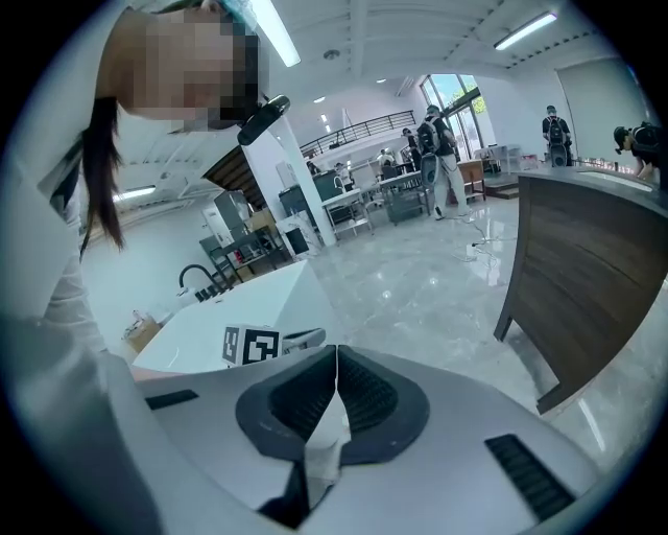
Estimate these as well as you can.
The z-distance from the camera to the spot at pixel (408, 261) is 1513 millimeters.
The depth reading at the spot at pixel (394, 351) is 784 millimeters.
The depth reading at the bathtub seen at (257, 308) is 568 millimeters.
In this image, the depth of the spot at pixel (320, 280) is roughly 1865 millimeters.
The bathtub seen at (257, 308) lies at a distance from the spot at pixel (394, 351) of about 728 millimeters.
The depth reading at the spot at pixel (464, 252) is 1261 millimeters.
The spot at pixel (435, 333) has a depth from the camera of 767 millimeters.
